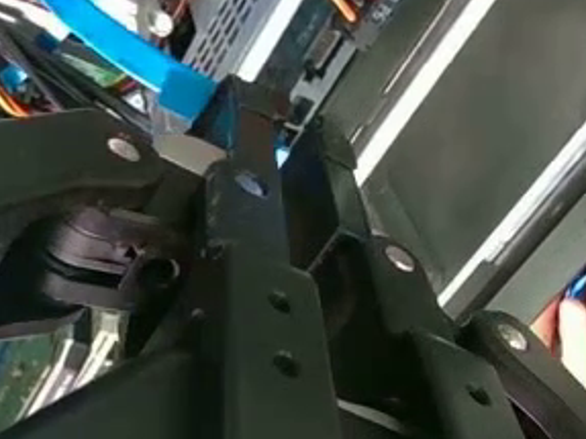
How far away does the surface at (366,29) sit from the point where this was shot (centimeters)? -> 18.0 cm, roughly.
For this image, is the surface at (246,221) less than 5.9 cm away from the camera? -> No.
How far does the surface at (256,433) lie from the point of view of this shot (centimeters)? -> Close to 7.1 cm.
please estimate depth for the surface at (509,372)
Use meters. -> 0.115 m, roughly.
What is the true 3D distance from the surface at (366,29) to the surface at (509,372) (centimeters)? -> It comes to 9.1 cm.
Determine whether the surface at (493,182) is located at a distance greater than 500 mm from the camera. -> No.
